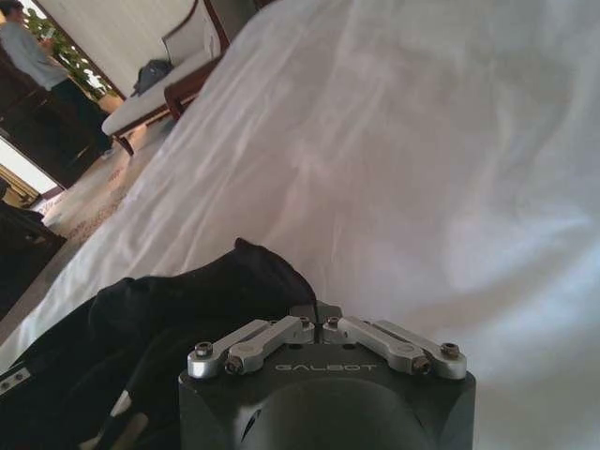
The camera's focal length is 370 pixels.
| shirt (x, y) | (187, 309) |
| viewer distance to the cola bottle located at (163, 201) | not in frame |
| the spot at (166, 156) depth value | 75cm |
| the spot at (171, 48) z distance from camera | 333cm |
